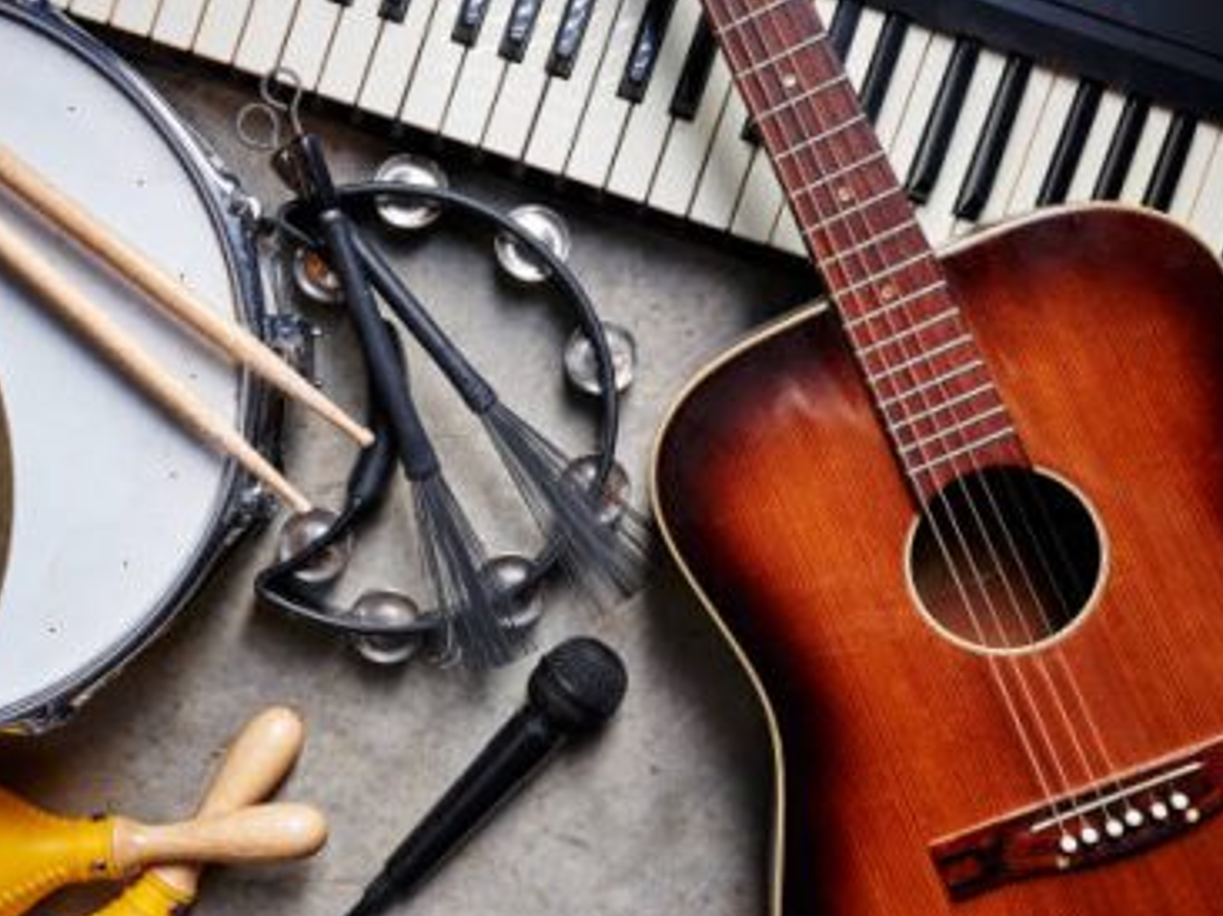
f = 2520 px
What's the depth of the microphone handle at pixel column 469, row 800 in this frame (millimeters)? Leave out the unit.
1406

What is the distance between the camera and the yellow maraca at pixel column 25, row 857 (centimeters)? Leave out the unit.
136.8

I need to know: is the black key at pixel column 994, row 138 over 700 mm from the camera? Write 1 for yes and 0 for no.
1

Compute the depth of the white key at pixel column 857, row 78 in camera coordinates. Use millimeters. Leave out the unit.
1330

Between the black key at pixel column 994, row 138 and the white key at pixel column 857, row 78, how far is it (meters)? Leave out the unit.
0.079

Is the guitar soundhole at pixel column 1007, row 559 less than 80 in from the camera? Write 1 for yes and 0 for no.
1

